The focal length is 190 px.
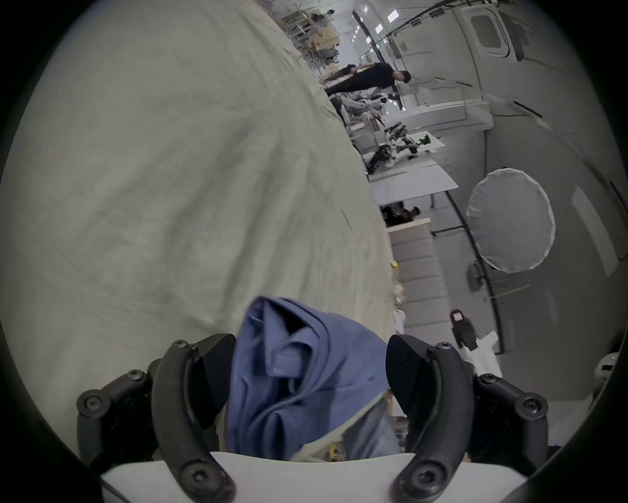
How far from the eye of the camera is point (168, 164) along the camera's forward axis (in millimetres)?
89

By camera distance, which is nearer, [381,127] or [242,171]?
[242,171]

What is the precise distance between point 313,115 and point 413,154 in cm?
260.5

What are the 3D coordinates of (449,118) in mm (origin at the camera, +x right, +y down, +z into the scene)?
(4179, -4155, 3740)

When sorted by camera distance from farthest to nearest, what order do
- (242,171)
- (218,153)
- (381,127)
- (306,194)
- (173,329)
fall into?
(381,127)
(306,194)
(242,171)
(218,153)
(173,329)

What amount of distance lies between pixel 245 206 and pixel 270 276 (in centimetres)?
6.6

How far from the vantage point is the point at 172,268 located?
88 mm

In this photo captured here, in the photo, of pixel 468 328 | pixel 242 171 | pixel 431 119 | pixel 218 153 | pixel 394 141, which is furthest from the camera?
pixel 431 119

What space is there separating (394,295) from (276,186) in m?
1.004

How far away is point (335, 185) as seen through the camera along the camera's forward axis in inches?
16.13

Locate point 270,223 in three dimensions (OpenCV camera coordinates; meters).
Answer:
(-0.043, -0.028, 0.179)

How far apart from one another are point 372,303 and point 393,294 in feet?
1.917

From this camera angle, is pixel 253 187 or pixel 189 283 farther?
pixel 253 187

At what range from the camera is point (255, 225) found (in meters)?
0.159

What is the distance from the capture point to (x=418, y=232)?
1.305 m

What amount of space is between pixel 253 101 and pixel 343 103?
4.059 metres

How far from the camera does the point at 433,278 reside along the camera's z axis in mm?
1068

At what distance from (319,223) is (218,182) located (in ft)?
0.579

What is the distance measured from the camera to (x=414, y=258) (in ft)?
3.976

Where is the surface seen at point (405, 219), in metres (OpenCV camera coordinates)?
(2.328, -0.843, 4.356)

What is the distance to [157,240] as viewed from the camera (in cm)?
8.1

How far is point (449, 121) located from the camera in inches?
151.41

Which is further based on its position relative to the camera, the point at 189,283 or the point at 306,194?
the point at 306,194
